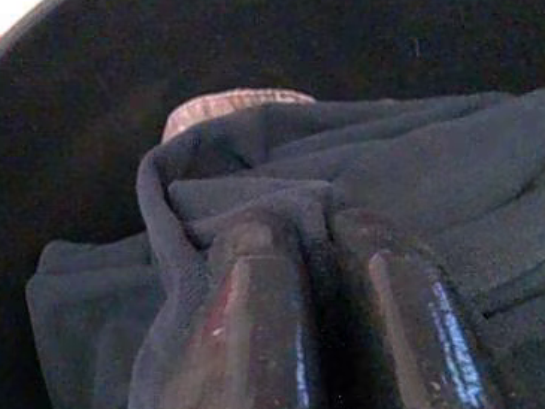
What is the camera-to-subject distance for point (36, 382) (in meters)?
0.217

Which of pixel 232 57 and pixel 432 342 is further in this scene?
pixel 232 57

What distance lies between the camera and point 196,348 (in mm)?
66

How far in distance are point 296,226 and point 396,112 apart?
123 mm

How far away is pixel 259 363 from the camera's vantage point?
2.37 inches

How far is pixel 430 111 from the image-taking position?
197mm

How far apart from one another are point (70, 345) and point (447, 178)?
0.140 meters

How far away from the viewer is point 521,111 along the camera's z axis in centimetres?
16.1

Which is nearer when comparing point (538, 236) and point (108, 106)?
point (538, 236)

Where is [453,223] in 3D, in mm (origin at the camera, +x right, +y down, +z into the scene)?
(39, 4, 136)

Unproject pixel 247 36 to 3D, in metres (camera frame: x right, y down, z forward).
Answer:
(-0.013, -0.085, 0.308)

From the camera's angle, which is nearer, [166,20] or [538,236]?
[538,236]

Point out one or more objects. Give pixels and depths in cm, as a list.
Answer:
- dark cloth [524,200]: 13.3 cm

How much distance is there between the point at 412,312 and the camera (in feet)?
0.213

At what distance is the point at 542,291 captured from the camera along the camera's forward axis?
0.114 m

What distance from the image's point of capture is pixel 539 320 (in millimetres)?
113

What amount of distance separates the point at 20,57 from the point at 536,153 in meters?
0.200

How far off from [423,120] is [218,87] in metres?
0.152
